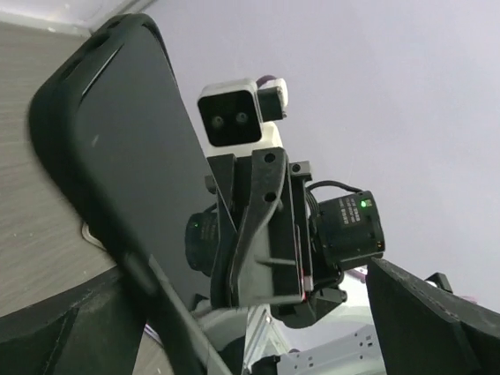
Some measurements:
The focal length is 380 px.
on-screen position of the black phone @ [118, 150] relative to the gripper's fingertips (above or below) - Above.
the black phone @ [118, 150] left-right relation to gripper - Left.
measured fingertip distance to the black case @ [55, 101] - 0.090 metres.
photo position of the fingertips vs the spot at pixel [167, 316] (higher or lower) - Higher.
